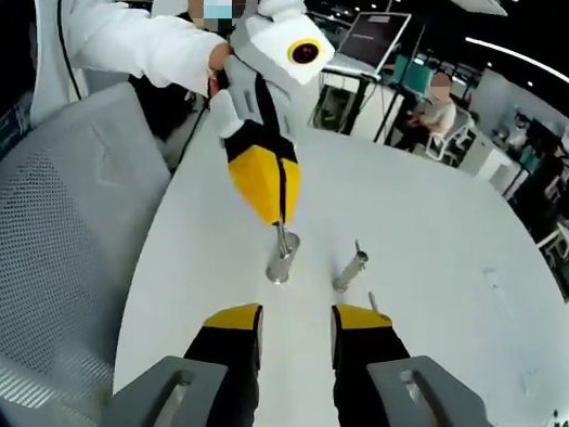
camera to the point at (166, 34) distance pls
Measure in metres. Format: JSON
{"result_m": 0.174}
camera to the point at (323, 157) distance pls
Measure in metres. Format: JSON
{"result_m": 0.462}
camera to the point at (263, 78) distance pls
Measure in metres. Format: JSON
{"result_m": 0.174}
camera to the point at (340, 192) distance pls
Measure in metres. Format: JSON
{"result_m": 0.388}
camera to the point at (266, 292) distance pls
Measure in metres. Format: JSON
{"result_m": 0.232}
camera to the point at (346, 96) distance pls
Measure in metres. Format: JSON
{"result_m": 2.356}
